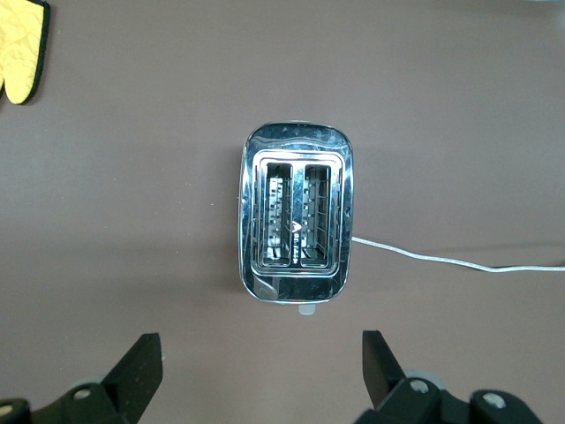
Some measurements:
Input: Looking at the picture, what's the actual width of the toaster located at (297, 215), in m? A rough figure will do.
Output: 0.15 m
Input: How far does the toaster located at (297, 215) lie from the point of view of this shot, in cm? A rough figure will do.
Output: Looks like 46 cm.
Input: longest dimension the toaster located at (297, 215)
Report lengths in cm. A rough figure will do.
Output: Roughly 25 cm.
